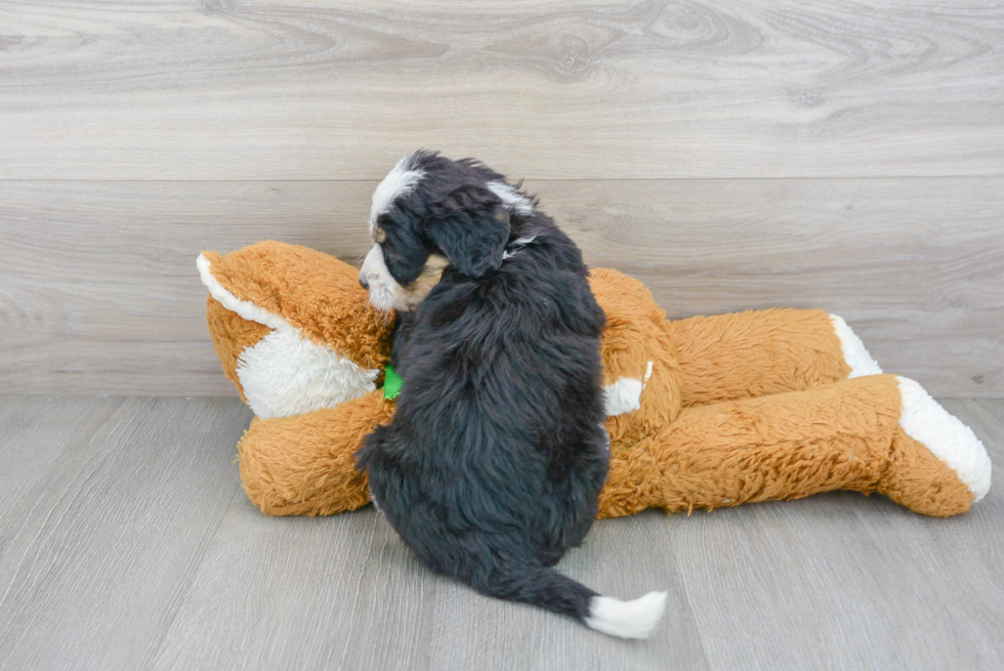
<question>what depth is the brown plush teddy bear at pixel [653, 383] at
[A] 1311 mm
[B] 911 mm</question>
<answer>B</answer>
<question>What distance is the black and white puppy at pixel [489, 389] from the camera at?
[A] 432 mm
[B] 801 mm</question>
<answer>B</answer>
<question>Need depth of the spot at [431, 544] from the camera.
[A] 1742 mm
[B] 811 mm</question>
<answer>B</answer>
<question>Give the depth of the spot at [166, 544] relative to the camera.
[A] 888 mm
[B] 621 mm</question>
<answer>A</answer>
